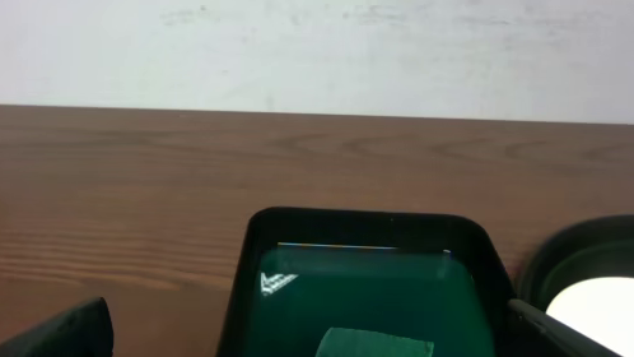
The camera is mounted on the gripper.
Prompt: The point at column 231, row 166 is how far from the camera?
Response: 47.5 cm

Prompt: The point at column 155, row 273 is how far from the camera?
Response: 32.9 cm

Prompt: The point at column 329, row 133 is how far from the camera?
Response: 55.4 cm

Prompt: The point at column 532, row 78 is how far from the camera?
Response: 57.7 cm

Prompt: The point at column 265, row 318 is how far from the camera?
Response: 29.4 cm

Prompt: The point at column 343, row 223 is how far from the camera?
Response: 33.9 cm

